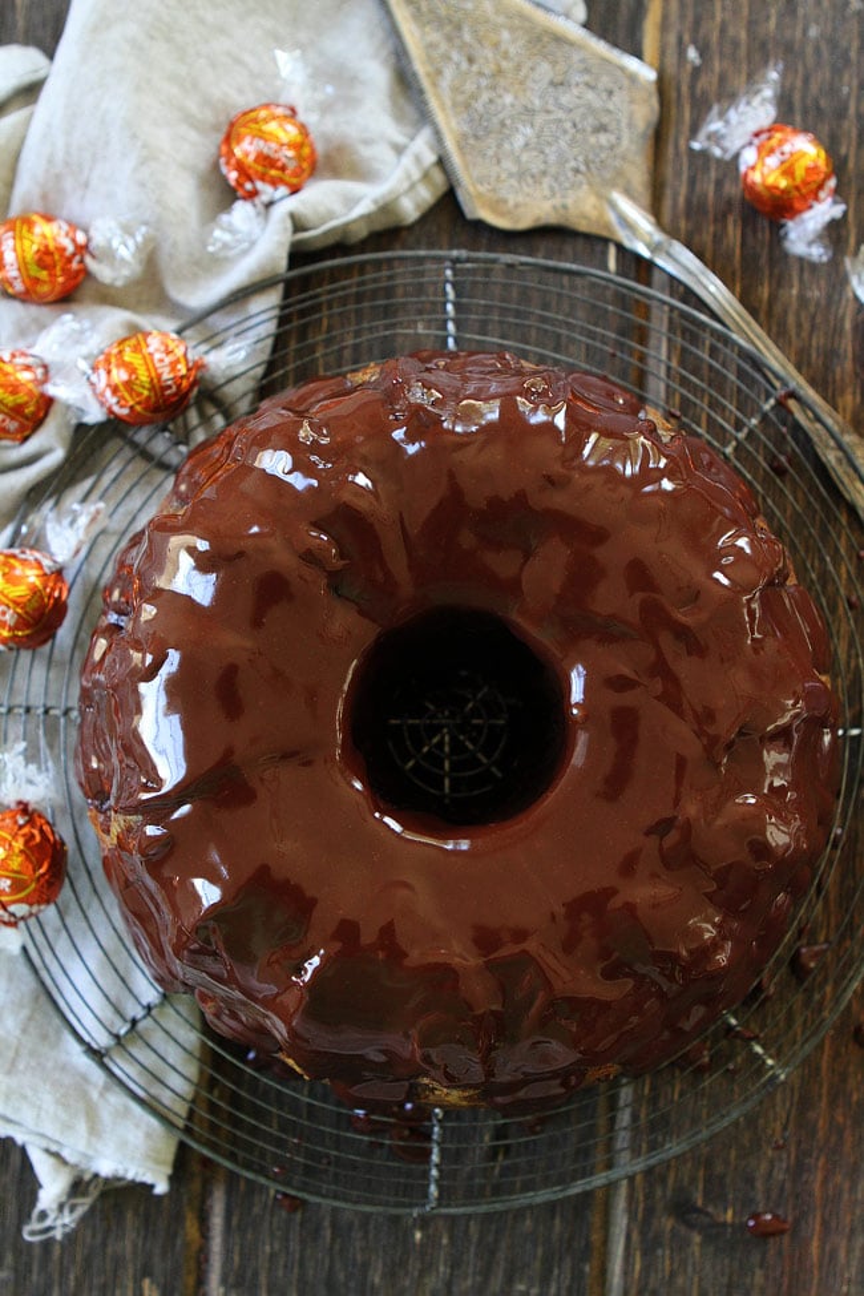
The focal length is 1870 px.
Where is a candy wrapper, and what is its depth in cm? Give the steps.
Position in the image: (128, 370)
Edge pixels: (48, 367), (234, 375)
Span in pixels = √((234 - 48)² + (375 - 367)²) = 186 px
Physical span ≈ 5.5 cm
Depth = focal length × physical span / span in pixels = 1870 × 5.5 / 186 = 55.3 cm
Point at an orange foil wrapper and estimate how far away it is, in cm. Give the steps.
Position in the image: (145, 376)
Edge pixels: (93, 390), (204, 363)
Span in pixels = √((204 - 93)² + (390 - 363)²) = 114 px
Physical span ≈ 3.3 cm
Depth = focal length × physical span / span in pixels = 1870 × 3.3 / 114 = 54.1 cm
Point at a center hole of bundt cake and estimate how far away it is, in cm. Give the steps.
Position in the image: (456, 719)
Edge pixels: (379, 637), (536, 799)
Span in pixels = √((536 - 379)² + (799 - 637)²) = 226 px
Physical span ≈ 6.5 cm
Depth = focal length × physical span / span in pixels = 1870 × 6.5 / 226 = 53.8 cm
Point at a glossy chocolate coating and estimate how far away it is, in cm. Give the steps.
Position in the image: (430, 889)
Edge pixels: (153, 523), (770, 953)
Span in pixels = √((770 - 153)² + (953 - 523)²) = 752 px
Physical span ≈ 19.1 cm
Depth = focal length × physical span / span in pixels = 1870 × 19.1 / 752 = 47.5 cm
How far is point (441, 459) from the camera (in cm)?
47.6
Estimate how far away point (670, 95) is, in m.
0.598
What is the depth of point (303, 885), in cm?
47.3
